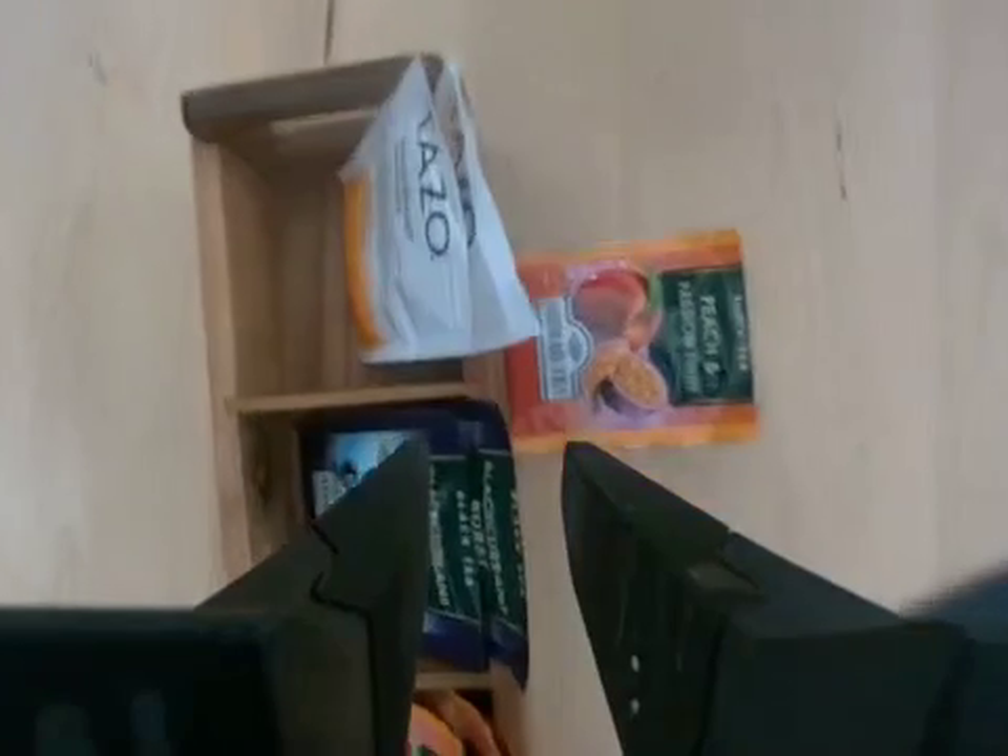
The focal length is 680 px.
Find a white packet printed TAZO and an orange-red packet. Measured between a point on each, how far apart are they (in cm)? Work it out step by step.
White packet printed TAZO: pixel (439, 303), depth ≈ 16.0 cm
Orange-red packet: pixel (631, 376), depth ≈ 21.5 cm
Offset in the image plane ≈ 6.4 cm
Depth offset = 21.5 - 16.0 = 5.5 cm
Straight-line distance = sqrt(offset in the image plane^2 + depth offset^2) = sqrt(6.4^2 + 5.5^2) = 8.4 cm
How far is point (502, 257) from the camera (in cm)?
15.1
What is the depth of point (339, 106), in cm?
17.1
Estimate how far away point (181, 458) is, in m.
0.24
